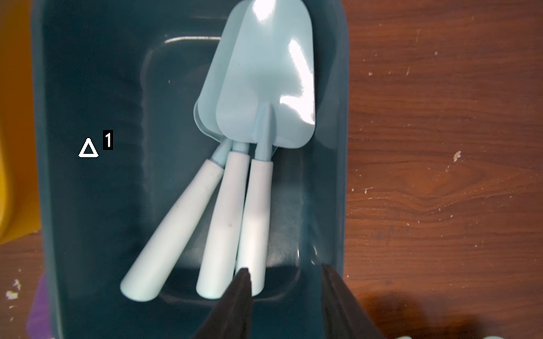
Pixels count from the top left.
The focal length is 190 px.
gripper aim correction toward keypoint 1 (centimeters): left 13.2, up 4.3
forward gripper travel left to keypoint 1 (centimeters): 5.9
